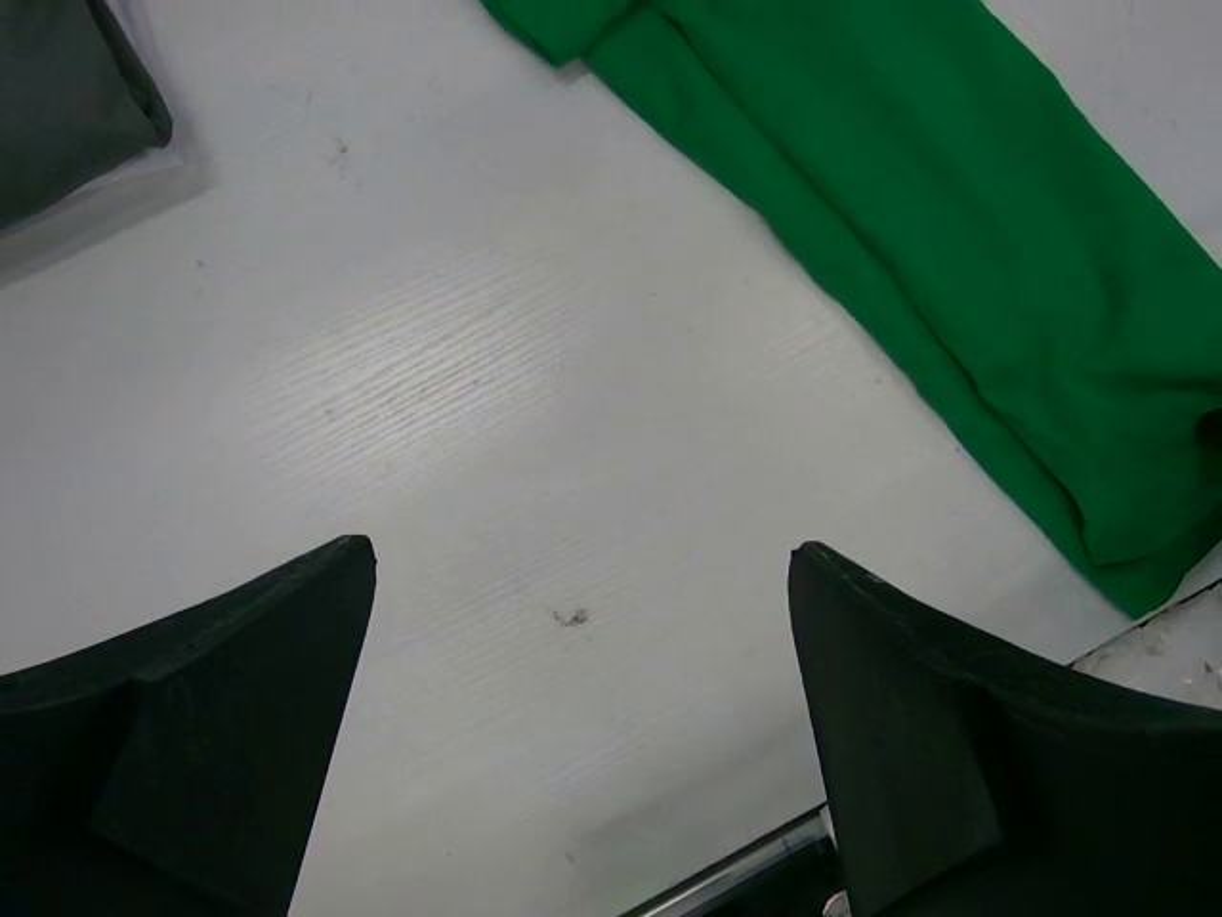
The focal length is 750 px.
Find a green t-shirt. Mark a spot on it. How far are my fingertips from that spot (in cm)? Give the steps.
Where the fingertips would meet: at (575, 555), depth ≈ 14.9 cm
Green t-shirt: at (955, 251), depth ≈ 38.4 cm
Ahead = object depth − fingertip depth = 38.4 − 14.9 = 23.5 cm
Right of the fingertips ≈ 18.8 cm
Down from the fingertips ≈ -13.1 cm
Distance = √(ahead² + right² + down²) = √(23.5² + 18.8² + (-13.1)²) = 32.8 cm
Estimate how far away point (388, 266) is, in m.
0.388
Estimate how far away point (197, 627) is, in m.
0.096
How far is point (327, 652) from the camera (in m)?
0.126
